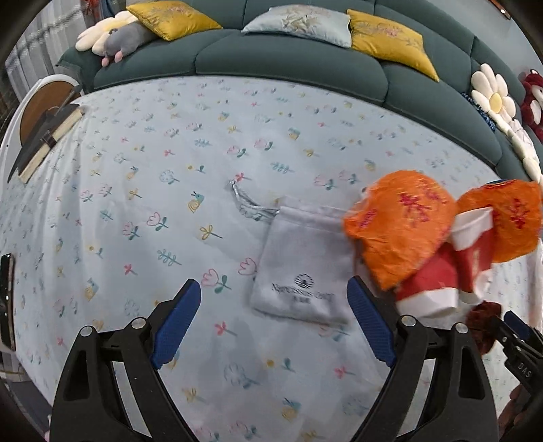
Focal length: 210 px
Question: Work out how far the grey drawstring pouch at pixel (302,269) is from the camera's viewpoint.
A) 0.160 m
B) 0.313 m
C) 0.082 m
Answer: A

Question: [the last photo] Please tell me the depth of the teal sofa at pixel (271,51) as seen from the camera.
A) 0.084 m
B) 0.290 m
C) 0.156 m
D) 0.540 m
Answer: D

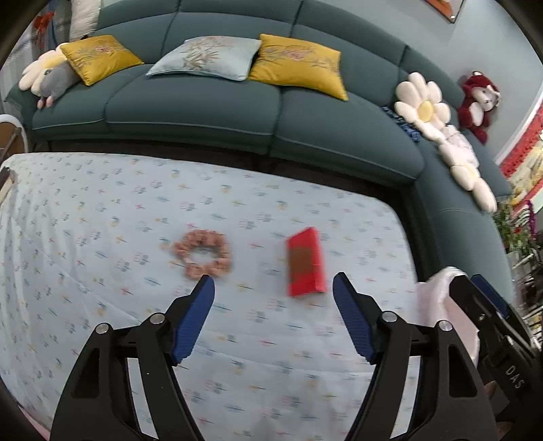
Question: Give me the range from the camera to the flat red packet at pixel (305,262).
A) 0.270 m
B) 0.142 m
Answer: A

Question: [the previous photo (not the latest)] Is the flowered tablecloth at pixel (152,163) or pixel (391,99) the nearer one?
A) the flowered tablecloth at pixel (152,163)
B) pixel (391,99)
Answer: A

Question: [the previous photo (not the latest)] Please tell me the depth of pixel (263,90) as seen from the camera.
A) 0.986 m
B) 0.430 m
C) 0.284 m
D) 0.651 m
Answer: C

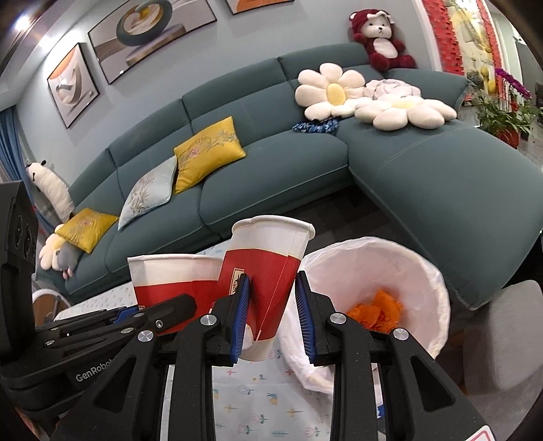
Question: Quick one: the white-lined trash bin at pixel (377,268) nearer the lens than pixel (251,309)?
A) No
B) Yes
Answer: A

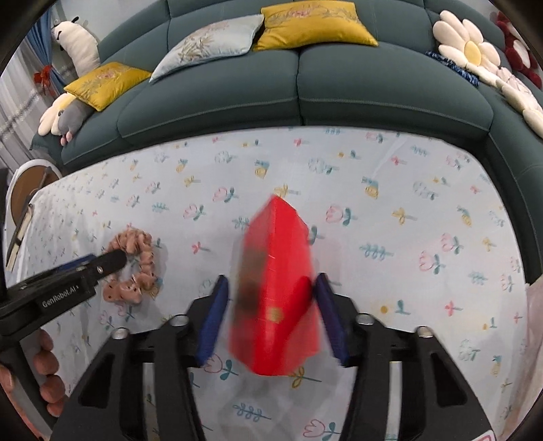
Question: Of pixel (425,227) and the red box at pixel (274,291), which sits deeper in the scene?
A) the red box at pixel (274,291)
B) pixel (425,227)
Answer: B

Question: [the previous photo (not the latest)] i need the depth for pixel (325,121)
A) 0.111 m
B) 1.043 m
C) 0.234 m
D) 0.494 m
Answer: B

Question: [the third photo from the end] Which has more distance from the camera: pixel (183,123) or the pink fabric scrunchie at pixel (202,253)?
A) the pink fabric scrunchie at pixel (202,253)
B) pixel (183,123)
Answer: B

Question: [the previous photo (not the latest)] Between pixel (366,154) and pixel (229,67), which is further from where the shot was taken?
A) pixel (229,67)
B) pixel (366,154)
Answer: A

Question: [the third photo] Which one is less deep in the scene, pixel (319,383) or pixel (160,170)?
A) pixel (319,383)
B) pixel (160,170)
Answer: A

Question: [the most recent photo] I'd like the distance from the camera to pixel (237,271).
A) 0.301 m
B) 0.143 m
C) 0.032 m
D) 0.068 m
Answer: B

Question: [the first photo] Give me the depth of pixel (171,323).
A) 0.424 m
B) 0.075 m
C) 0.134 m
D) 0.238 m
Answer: B

